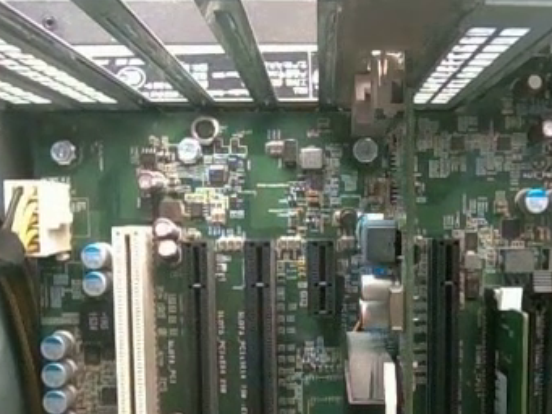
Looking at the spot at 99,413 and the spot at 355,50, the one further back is the spot at 99,413.
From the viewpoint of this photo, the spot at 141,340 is 20.8 cm away.
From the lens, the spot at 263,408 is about 21.4 cm away.
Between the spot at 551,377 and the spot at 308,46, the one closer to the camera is the spot at 308,46.
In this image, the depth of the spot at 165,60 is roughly 15.7 cm.
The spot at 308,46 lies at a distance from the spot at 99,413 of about 14.6 cm.
